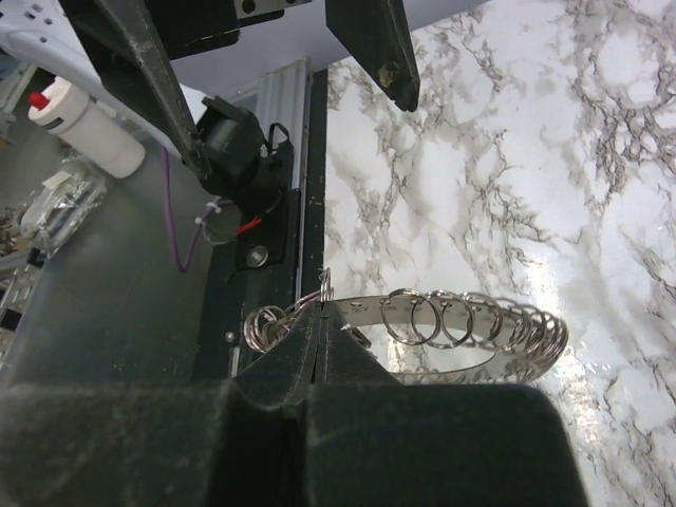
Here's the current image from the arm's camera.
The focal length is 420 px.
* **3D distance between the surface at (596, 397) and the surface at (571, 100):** 30.8 centimeters.
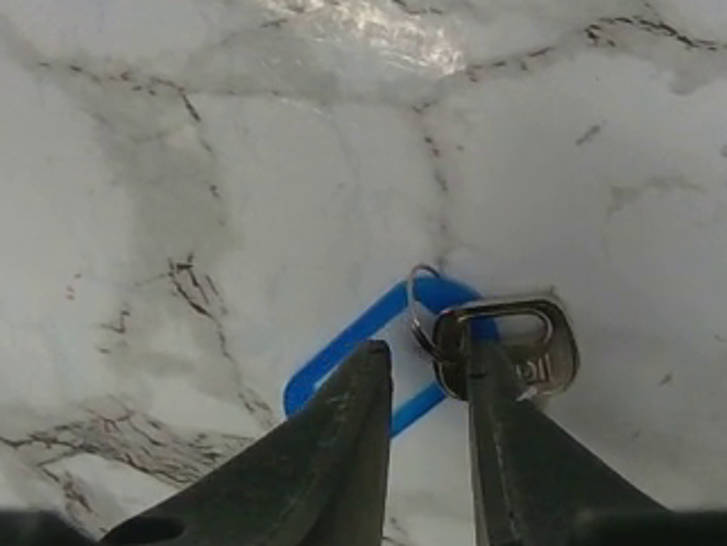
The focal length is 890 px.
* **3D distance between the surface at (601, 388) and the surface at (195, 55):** 8.9 centimeters.
